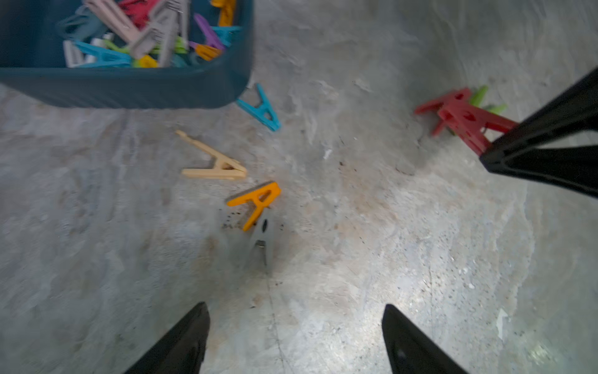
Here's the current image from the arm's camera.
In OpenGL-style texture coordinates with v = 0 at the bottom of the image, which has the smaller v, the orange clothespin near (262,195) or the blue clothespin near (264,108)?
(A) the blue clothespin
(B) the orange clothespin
(B) the orange clothespin
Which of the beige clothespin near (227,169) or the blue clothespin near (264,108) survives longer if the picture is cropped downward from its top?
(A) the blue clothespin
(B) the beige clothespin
(B) the beige clothespin
